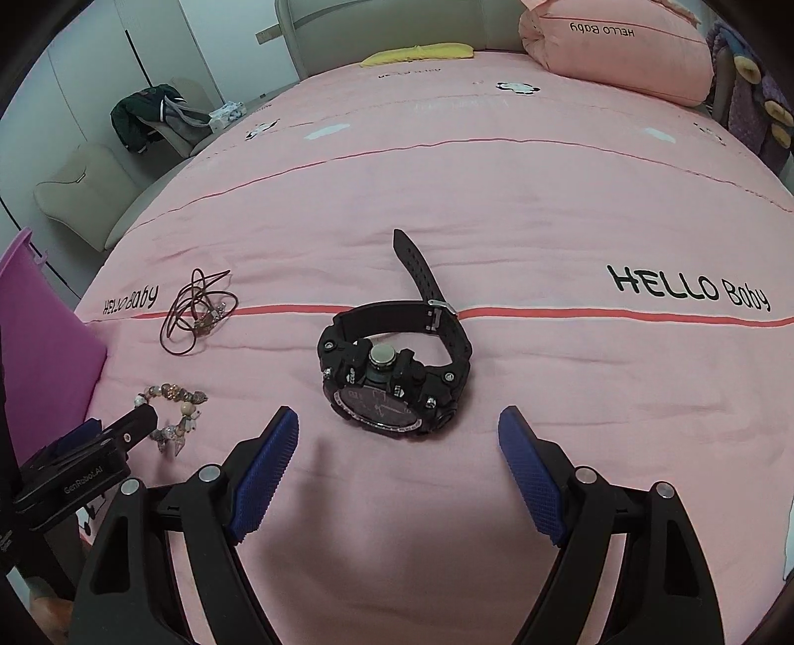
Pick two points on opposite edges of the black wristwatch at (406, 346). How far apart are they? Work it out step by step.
True size ≈ 7.3 cm
Opposite edges: (355, 420), (442, 296)
Size in pixels = √((442 - 355)² + (420 - 296)²) = 151 px
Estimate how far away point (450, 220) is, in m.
0.208
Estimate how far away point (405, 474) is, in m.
0.122
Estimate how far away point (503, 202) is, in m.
0.209
